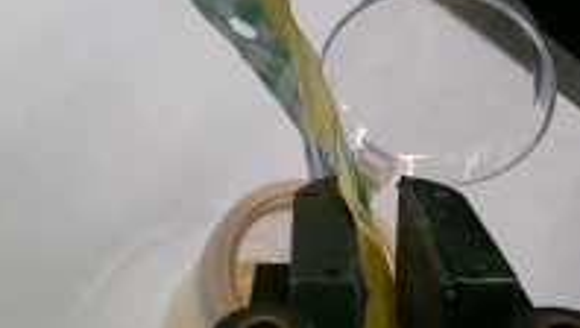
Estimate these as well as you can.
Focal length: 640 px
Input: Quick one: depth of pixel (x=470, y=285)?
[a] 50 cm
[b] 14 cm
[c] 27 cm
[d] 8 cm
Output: [d]
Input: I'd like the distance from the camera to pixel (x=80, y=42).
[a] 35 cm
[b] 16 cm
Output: [a]
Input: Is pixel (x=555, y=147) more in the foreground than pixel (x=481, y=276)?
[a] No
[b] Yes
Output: [a]
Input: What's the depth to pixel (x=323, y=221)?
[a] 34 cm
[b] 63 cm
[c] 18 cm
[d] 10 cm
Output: [d]
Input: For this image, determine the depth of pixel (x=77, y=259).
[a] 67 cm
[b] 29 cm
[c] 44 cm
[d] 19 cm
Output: [b]
